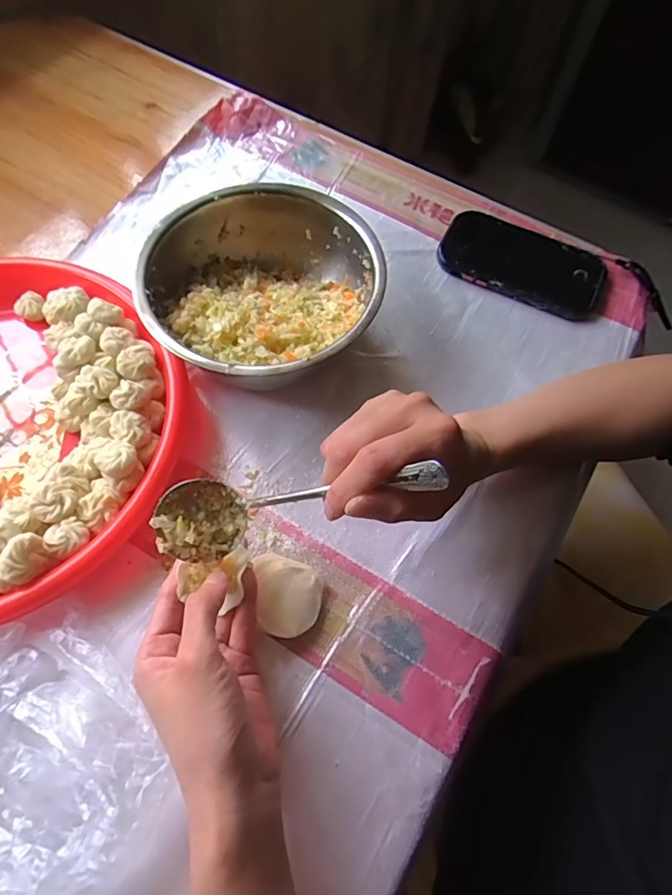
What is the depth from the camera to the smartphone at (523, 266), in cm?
46.5
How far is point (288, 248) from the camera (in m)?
0.363
